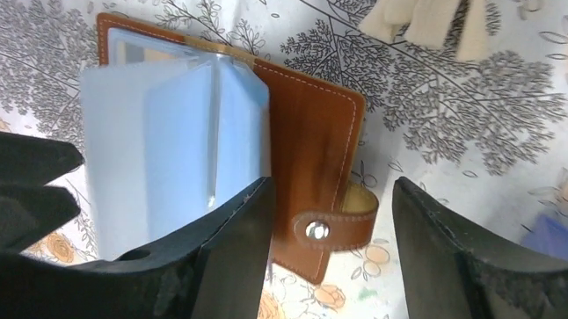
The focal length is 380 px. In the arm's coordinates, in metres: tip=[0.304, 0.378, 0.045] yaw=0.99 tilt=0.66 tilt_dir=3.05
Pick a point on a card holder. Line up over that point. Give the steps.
Card holder: at (321, 112)
Where the gripper would land: (351, 163)
Error right in the picture ≈ -0.014 m
Error up in the picture ≈ 0.022 m
Picture right, in the arm's axes = (cos(yaw), sin(yaw)) = (cos(0.99), sin(0.99)) = (0.549, 0.836)
Picture up, in the arm's axes = (-sin(yaw), cos(yaw)) = (-0.836, 0.549)
Move = error right · picture right + error up · picture up = -0.014 · (0.549, 0.836) + 0.022 · (-0.836, 0.549) = (-0.026, 0.000) m
Goal = tip + move = (0.304, 0.378) + (-0.026, 0.000) = (0.278, 0.378) m
Length of the move = √((-0.026)² + 0.000²) = 0.026 m
Lined up before moving (within 0.02 m)? 0.026 ≥ 0.02, so no
